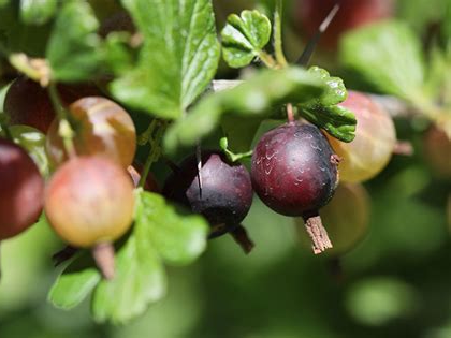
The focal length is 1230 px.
Along the camera's viewing axis, the thin stem seen at (62, 121) is 19.9 cm out.
Along the camera's viewing axis, the green leaf seen at (244, 102) is 18.5 cm out.
Along the camera's viewing axis, the dark purple gooseberry seen at (296, 175) is 21.2 cm out.
Along the camera's viewing axis, the spot at (98, 91) is 22.3 cm out.
Along the camera's viewing axis, the spot at (347, 151) is 24.3 cm out.
